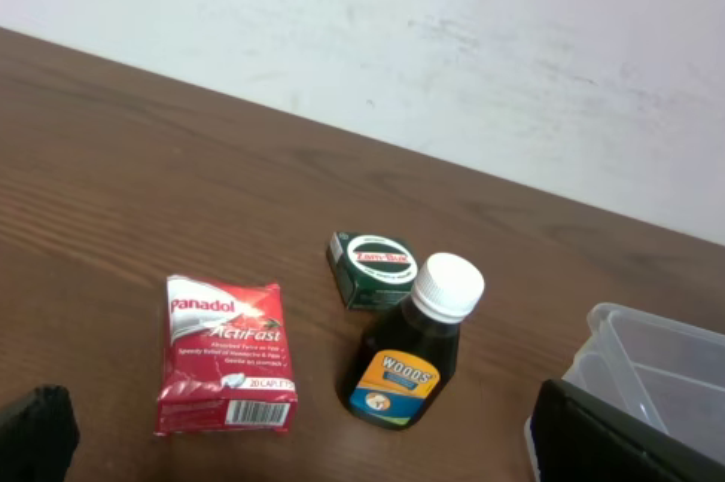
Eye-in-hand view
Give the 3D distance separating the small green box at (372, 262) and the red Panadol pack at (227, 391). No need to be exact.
My estimate is 16 centimeters.
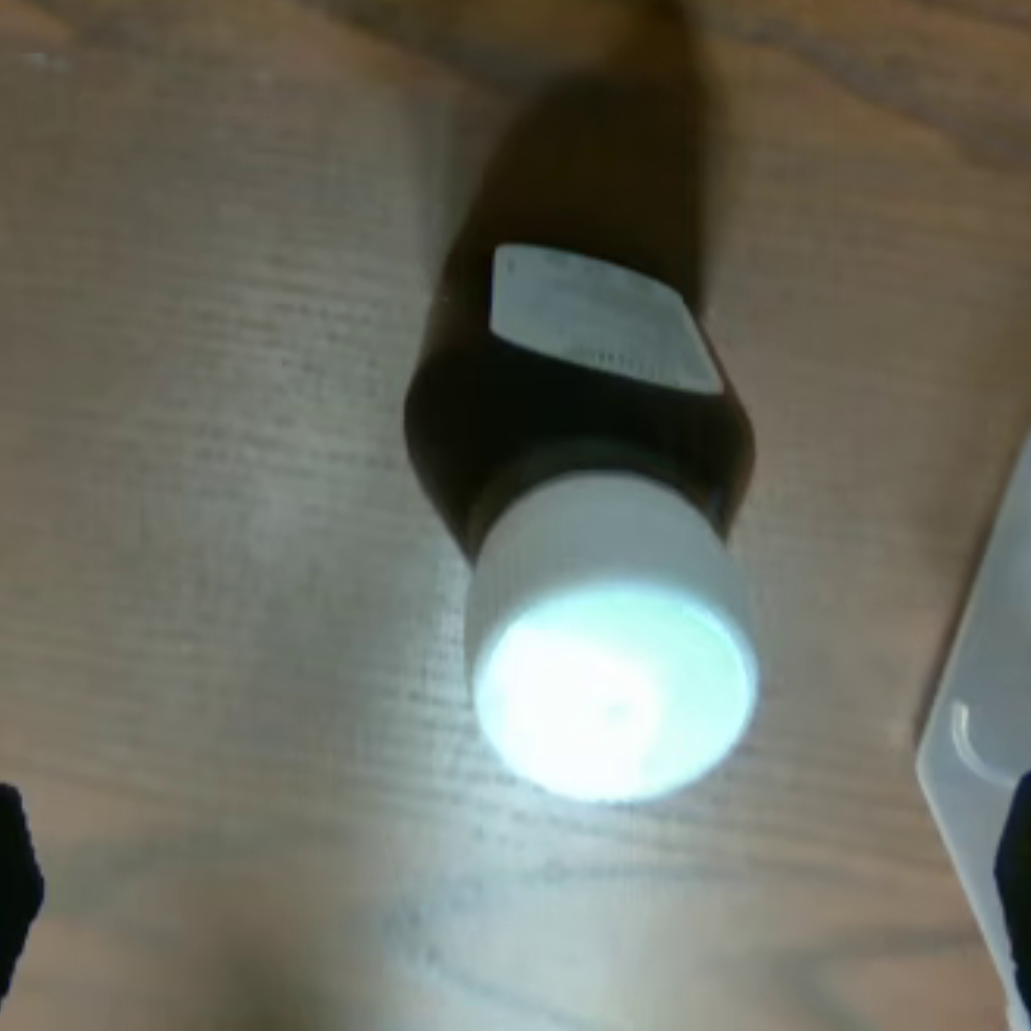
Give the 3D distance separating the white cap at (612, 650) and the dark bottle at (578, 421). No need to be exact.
My estimate is 4 centimeters.
